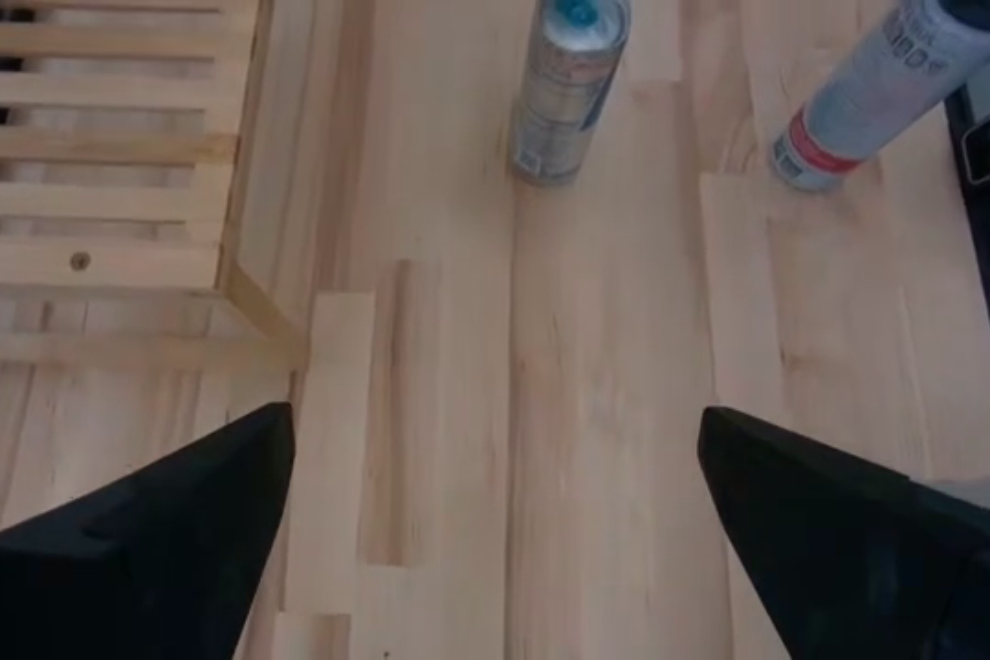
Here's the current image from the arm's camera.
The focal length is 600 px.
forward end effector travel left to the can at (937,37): 0.237m.
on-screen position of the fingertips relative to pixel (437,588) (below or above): Above.
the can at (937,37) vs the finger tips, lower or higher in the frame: Higher.
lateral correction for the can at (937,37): Right: 0.233m.
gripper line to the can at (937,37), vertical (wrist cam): Up: 0.096m.
